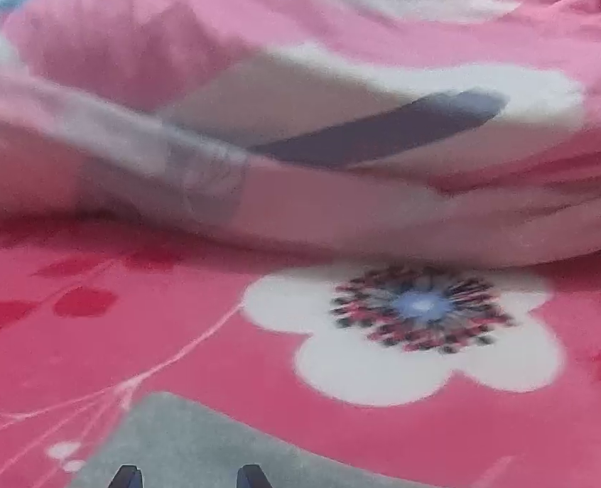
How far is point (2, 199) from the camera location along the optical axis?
1.665 ft

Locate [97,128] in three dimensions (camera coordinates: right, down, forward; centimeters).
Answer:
(-16.9, -10.5, 42.8)

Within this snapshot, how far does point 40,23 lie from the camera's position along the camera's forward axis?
0.45m

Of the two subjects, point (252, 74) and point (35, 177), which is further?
point (35, 177)

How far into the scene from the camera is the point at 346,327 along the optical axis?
386 mm

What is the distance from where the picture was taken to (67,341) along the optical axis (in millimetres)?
344

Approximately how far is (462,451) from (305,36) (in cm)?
31.1

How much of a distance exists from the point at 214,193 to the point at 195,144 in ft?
0.14

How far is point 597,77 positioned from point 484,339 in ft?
0.83

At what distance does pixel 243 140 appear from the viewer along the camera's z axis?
41.5 cm

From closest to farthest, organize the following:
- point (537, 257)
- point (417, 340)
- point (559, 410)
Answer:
point (559, 410)
point (417, 340)
point (537, 257)

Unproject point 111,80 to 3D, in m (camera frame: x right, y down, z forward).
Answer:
(-0.155, -0.147, 0.423)

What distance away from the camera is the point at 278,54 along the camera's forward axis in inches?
14.77

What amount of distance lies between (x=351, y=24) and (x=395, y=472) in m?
0.37

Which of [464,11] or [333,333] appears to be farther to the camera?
[464,11]

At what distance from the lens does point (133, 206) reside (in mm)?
483

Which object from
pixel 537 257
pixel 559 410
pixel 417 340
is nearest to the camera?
pixel 559 410

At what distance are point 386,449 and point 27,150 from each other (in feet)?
1.34

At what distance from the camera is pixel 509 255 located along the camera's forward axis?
1.465 feet

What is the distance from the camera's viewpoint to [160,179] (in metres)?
0.43

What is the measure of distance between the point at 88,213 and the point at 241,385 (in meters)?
0.31

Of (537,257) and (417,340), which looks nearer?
(417,340)

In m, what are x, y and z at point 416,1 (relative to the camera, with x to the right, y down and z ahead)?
(0.120, -0.237, 0.467)
